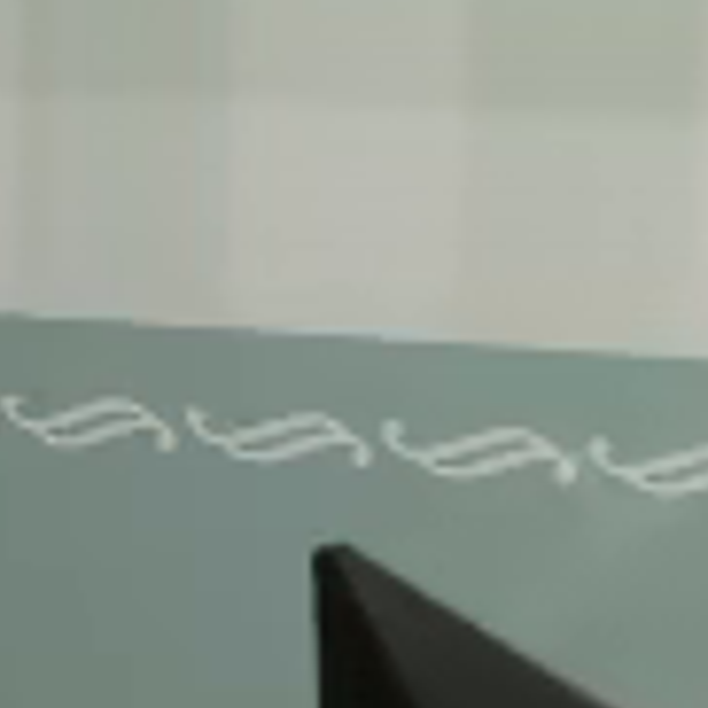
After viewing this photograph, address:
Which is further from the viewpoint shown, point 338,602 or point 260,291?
point 260,291

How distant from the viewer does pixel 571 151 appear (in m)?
0.313

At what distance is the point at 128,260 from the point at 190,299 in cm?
1.3

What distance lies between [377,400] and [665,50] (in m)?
0.078

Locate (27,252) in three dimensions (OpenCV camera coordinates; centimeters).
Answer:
(-6.0, -1.9, 32.5)

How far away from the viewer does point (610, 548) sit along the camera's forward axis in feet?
1.066

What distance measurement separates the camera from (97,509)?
0.333 metres

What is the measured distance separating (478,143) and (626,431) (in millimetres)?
56

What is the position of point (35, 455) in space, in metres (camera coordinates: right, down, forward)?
(-0.060, 0.019, 0.332)

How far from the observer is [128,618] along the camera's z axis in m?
0.336

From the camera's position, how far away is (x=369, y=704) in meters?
0.176

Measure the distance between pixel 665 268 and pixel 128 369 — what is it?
0.316 ft

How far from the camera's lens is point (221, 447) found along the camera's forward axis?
0.329 metres

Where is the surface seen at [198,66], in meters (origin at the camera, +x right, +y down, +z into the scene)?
(-0.027, -0.051, 0.315)

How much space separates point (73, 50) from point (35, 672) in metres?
0.119

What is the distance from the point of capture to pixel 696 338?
1.041ft

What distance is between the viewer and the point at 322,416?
12.83 inches

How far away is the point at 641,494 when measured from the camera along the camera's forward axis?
32.3 centimetres

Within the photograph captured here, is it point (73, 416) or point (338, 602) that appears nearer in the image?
point (338, 602)

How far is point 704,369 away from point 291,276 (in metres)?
0.072

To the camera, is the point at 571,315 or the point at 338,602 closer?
the point at 338,602
